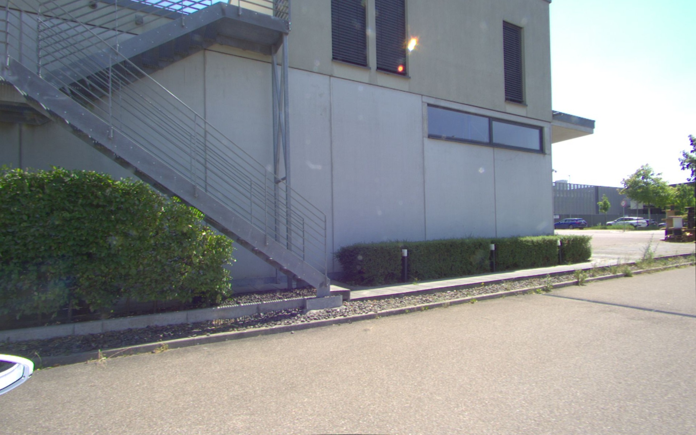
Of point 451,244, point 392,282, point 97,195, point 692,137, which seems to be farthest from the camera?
point 692,137

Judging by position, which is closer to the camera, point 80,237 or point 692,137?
point 80,237

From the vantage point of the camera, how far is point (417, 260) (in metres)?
8.25

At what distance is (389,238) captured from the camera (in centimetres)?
941

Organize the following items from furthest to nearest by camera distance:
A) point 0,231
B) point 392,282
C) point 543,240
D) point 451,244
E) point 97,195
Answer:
1. point 543,240
2. point 451,244
3. point 392,282
4. point 97,195
5. point 0,231

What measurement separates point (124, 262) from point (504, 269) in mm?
8869

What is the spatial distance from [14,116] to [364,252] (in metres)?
6.51

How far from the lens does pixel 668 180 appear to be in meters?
36.9

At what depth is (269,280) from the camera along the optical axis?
25.7ft

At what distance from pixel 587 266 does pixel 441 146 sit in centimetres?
549

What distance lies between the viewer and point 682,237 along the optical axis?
20497 millimetres

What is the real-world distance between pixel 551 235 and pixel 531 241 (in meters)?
3.01

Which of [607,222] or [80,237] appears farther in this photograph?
[607,222]

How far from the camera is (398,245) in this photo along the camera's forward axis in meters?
8.15

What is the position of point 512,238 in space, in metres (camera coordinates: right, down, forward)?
(4.75, 0.39, 10.31)

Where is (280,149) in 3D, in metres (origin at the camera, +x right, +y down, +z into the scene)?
(-1.47, -1.57, 7.75)

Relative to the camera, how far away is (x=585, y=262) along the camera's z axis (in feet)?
38.0

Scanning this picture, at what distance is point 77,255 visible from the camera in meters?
4.44

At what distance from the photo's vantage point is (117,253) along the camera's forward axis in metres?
4.61

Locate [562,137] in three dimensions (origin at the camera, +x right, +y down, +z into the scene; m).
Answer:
(8.83, -3.45, 14.69)

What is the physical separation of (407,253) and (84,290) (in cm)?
601

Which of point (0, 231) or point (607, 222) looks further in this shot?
point (607, 222)

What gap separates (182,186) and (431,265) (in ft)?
18.8
